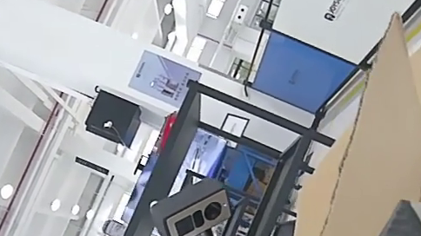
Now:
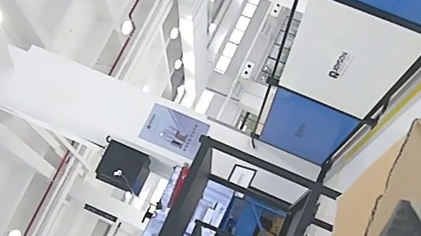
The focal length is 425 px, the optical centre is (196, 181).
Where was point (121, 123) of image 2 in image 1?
[110, 72]
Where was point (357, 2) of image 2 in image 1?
out of view
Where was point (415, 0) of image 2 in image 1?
out of view
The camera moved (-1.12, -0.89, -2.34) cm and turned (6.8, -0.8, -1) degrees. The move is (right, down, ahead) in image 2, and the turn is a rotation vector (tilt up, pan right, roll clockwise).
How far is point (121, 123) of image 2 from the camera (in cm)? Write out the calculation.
Match in image 1: (110, 72)
Lens distortion: small
Corrected for the turn = (110, 72) rotated by (-6.8, 0.8, 1) degrees = (119, 123)
Parallax in x = 119 - 121 = -2 px, too small to triangulate
Estimated depth: about 394.7 cm
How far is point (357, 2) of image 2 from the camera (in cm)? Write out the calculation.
Match in image 1: out of view, so can't triangulate
Estimated depth: about 303.2 cm
